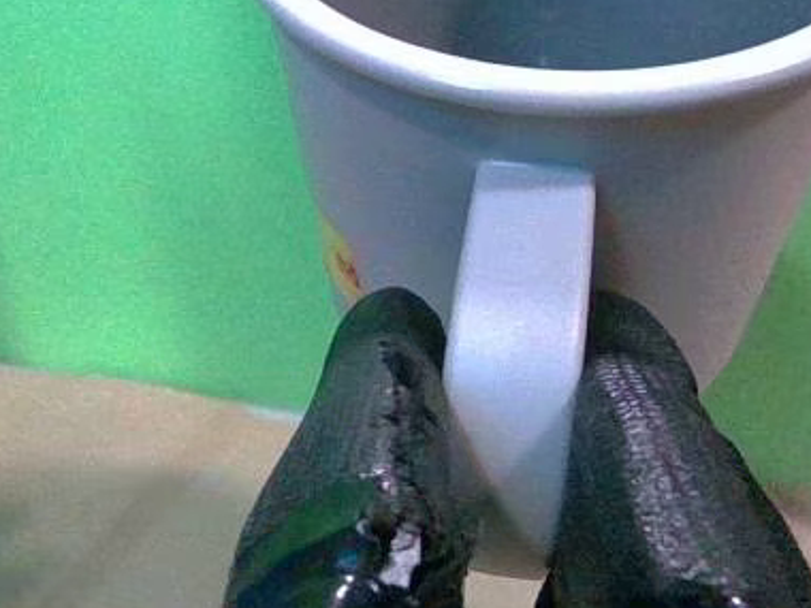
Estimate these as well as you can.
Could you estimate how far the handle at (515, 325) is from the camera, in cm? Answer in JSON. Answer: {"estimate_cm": 7.5}
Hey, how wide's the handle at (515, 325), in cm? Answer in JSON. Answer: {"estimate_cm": 1.2}
